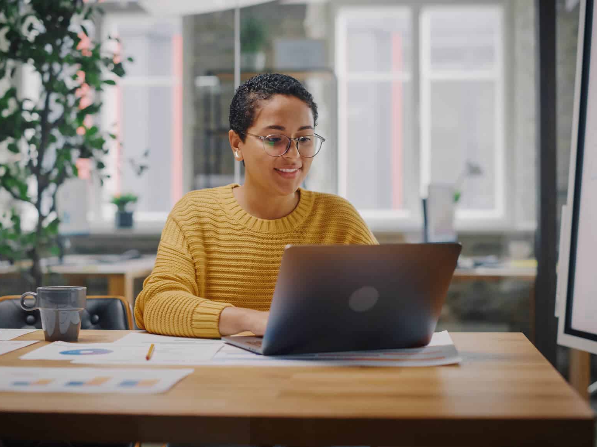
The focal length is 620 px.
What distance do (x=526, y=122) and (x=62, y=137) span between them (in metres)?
3.28

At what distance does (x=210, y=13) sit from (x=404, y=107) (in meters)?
1.71

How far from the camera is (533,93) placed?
15.0 feet

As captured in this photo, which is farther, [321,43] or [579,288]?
[321,43]

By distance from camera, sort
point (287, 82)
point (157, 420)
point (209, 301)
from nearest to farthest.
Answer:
point (157, 420) < point (209, 301) < point (287, 82)

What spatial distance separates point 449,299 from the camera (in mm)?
4541

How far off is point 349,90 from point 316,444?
4.48 meters

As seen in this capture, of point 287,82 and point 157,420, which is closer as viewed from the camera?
point 157,420

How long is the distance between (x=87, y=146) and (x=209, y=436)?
2.38m

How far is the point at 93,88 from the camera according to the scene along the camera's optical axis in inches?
117

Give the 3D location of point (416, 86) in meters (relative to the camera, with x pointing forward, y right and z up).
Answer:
(4.81, 0.92, 1.08)

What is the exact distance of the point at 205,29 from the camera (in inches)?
193

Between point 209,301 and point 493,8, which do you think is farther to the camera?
point 493,8

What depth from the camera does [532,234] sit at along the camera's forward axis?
14.7 ft

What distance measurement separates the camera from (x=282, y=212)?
1535 mm

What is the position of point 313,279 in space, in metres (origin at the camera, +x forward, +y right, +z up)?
(0.91, 0.02, -0.08)

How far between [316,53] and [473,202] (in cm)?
169

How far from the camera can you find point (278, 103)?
4.75 ft

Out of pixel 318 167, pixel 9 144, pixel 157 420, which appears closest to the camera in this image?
pixel 157 420

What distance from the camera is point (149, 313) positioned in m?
1.26

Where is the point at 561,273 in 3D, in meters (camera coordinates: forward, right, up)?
(1.66, 0.71, -0.14)

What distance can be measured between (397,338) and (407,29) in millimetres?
4293

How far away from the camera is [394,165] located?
4.92m
